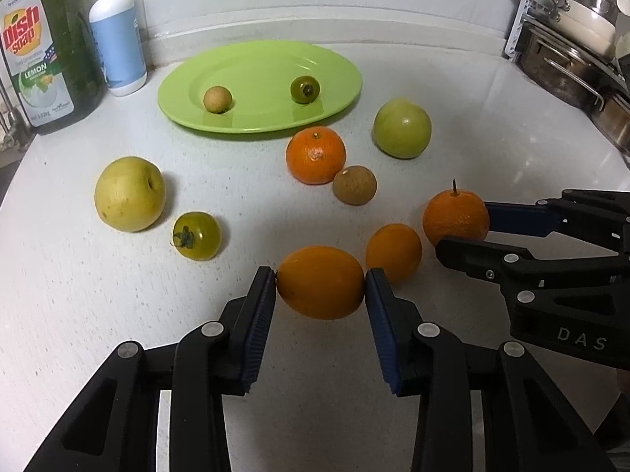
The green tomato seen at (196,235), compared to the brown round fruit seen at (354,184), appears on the left side in the image.
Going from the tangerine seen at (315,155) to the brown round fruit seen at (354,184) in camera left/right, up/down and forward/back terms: 2.5 cm to the right, 2.0 cm down and 0.4 cm back.
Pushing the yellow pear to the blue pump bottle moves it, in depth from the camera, farther
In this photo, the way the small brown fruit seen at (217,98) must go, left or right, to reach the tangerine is right.
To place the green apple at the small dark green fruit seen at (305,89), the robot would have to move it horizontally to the left in the image.
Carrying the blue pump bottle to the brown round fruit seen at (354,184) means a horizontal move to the right in the frame.
